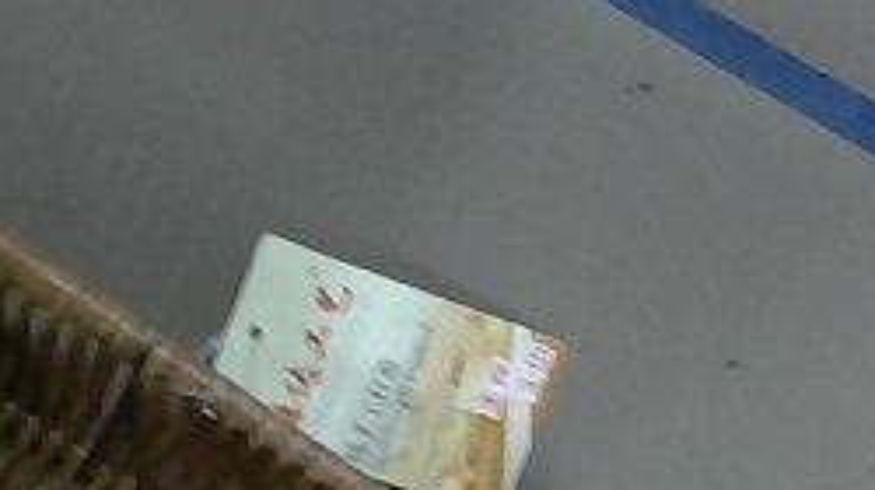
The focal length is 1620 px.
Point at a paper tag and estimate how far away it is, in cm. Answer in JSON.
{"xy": [421, 386], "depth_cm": 35.3}
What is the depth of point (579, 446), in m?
0.361
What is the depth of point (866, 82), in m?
0.355
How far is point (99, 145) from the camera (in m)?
0.357
